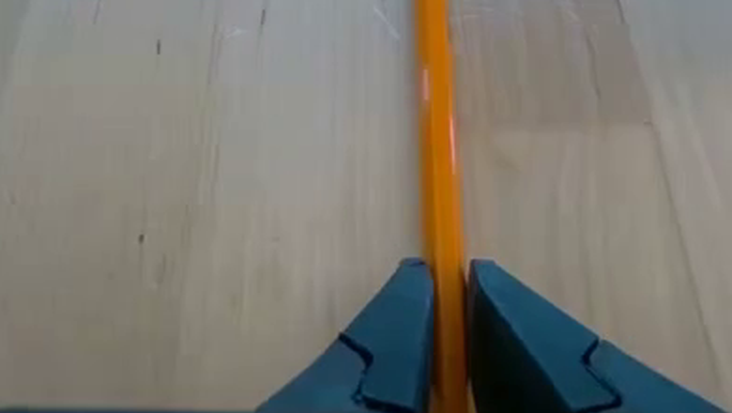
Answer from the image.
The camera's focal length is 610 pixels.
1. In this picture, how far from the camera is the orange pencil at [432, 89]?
The depth is 109 millimetres.
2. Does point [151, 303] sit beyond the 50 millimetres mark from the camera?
yep
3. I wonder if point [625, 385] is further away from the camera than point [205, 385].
nope
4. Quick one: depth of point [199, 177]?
105 millimetres or so.
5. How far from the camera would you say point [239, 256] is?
That's 100 millimetres.
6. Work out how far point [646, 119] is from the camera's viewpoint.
Roughly 116 millimetres.
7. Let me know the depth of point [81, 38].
I'd estimate 117 millimetres.
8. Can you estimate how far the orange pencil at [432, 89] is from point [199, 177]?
My estimate is 44 millimetres.
